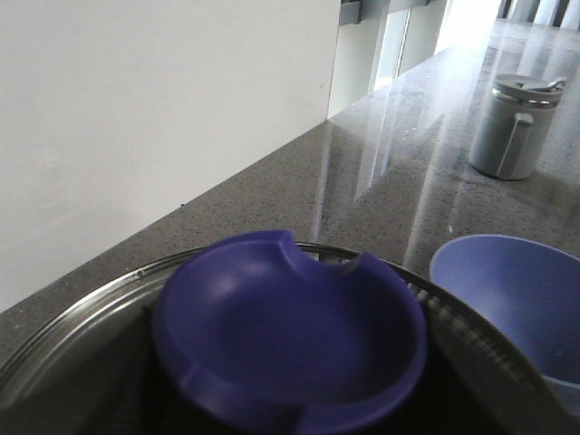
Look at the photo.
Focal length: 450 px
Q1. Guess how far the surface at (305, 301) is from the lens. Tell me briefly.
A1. Estimated at 11.2 cm.

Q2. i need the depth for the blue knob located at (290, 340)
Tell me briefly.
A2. Around 10.4 cm.

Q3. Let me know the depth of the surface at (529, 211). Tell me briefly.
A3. Looks like 54.0 cm.

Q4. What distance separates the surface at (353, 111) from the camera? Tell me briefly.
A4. I'd say 77.9 cm.

